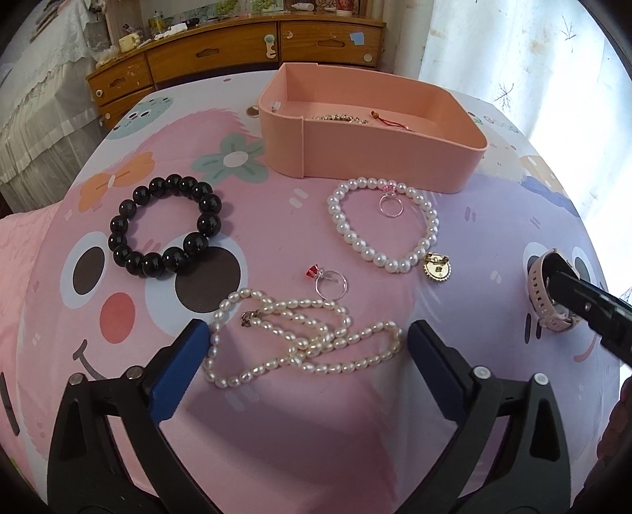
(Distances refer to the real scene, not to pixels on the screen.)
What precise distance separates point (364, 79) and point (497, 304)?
0.759 ft

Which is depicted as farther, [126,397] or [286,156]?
[286,156]

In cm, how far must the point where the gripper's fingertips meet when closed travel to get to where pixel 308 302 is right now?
1.2

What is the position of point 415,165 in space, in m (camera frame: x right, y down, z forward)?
(0.071, -0.056, 0.147)

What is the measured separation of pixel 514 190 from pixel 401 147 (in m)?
0.153

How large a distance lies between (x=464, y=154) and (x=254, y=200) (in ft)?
0.479

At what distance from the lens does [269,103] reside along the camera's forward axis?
16.6 cm

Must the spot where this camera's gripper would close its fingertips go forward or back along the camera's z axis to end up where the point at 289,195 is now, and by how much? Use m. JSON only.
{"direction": "forward", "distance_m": 0.029}

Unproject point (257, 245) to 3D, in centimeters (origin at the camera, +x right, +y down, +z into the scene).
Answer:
(-3.1, -0.2, 13.9)

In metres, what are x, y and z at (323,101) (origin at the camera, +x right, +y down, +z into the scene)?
(0.014, -0.158, 0.227)

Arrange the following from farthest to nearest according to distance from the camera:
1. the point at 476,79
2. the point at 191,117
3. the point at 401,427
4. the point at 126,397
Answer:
the point at 476,79
the point at 191,117
the point at 401,427
the point at 126,397

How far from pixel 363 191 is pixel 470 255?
0.283ft

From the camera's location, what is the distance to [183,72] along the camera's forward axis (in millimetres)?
609

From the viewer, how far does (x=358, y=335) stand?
0.112m

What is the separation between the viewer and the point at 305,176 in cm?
16.7

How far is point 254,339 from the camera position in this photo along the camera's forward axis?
111 mm

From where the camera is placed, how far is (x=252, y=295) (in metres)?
0.123

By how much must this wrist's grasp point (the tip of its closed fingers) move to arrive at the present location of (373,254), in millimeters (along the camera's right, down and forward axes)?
(35, -31, 1)

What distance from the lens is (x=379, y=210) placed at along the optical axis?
15.4 centimetres

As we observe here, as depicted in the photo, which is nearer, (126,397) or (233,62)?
(126,397)

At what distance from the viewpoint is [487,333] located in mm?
110

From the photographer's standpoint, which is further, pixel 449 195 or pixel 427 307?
pixel 449 195

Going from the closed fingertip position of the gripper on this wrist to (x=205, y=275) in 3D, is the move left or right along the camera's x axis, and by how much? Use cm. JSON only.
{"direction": "left", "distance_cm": 6.0}

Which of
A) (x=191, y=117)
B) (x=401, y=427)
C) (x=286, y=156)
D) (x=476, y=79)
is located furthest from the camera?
(x=476, y=79)

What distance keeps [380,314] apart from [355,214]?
0.065m

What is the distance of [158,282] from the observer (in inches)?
4.93

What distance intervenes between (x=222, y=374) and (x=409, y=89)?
0.942 ft
